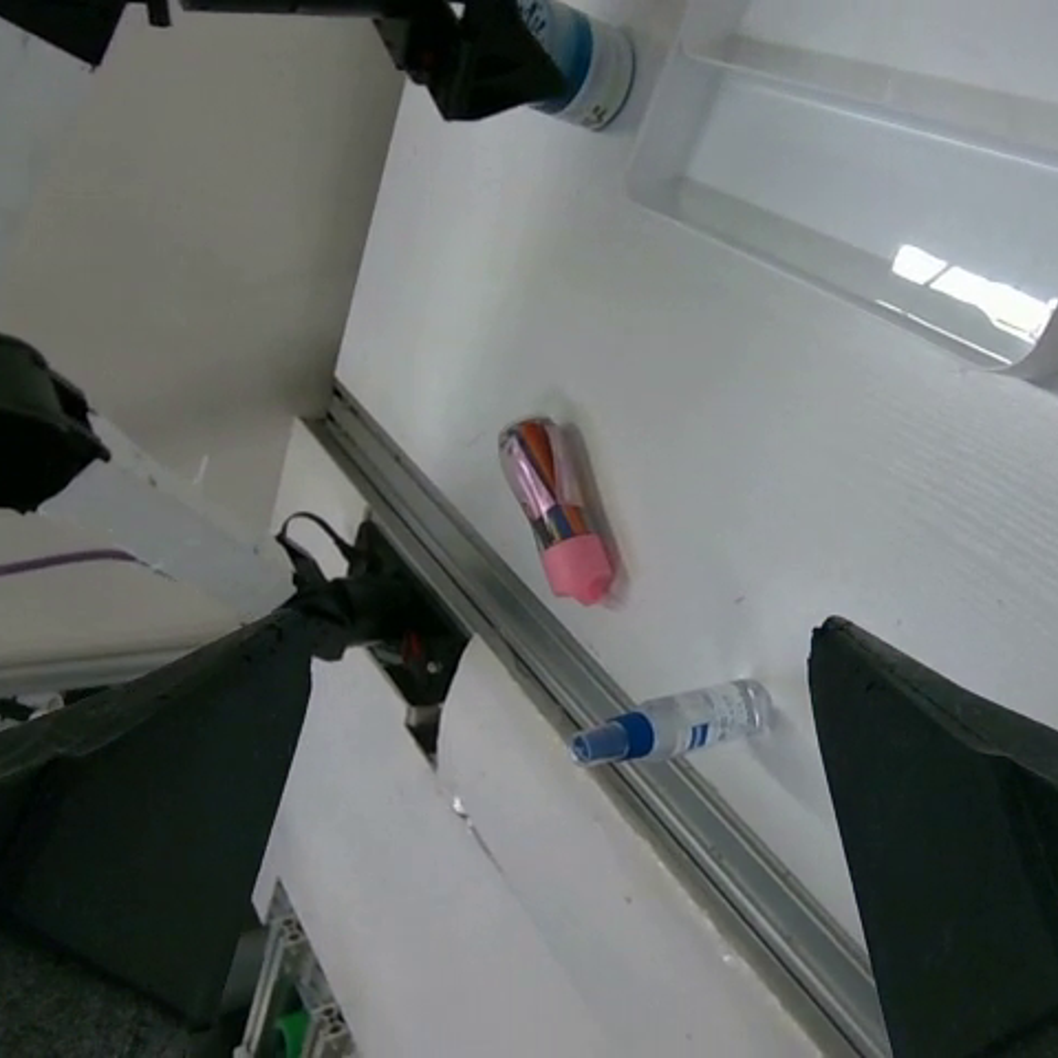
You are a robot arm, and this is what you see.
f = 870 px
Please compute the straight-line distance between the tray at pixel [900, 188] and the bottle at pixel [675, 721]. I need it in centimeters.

around 28.8 centimeters

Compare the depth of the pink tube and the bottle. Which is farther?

the pink tube

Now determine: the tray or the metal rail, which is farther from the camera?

the metal rail

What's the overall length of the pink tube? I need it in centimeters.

around 13.6 centimeters

